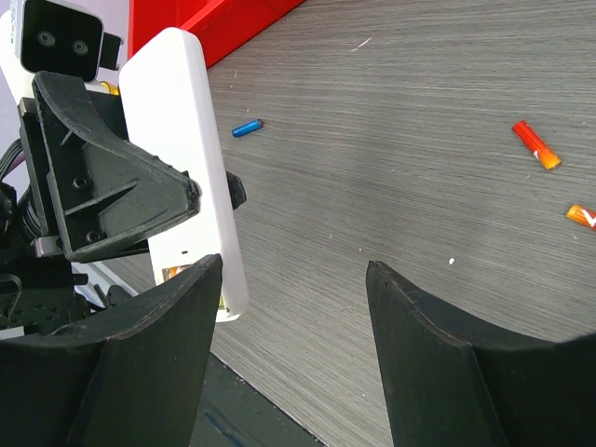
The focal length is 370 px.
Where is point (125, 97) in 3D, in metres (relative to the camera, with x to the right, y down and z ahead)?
(-0.086, -0.062, 0.179)

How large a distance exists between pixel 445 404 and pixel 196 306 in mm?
75

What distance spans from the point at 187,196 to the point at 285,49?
13.82 inches

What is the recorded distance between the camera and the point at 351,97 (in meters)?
0.369

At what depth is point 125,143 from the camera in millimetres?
174

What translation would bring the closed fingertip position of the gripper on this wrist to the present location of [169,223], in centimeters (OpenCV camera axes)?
(-5.3, -1.8, 0.8)

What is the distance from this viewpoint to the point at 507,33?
0.292m

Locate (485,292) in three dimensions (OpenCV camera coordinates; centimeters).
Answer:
(13.8, 5.2, 26.8)

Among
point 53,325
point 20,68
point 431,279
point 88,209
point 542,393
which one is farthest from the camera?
point 53,325

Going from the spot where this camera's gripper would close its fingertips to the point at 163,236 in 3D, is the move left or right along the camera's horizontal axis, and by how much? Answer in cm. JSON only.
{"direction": "left", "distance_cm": 6.2}

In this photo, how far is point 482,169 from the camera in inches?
11.22

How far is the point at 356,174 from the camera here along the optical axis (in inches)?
13.77

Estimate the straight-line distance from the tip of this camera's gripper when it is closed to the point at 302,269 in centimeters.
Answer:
21.8

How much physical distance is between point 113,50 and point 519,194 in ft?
0.991

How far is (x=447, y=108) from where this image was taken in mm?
310

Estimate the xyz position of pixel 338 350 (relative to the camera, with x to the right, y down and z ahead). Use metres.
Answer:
(0.035, 0.115, 0.327)

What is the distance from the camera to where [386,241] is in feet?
1.050

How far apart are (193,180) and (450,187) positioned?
8.70 inches

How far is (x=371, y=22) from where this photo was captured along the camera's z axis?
0.372 m

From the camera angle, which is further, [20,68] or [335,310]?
[335,310]

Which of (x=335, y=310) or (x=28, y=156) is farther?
(x=335, y=310)

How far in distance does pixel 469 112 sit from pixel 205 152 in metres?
0.240

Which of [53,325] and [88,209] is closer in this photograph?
[88,209]

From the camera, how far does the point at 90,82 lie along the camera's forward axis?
235 mm

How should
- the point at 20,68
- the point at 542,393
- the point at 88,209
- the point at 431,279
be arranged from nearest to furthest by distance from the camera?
the point at 542,393 → the point at 88,209 → the point at 20,68 → the point at 431,279

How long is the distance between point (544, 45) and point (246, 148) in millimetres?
307

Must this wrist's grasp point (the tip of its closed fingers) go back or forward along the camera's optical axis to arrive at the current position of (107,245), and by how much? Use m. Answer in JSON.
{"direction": "forward", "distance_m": 0.018}
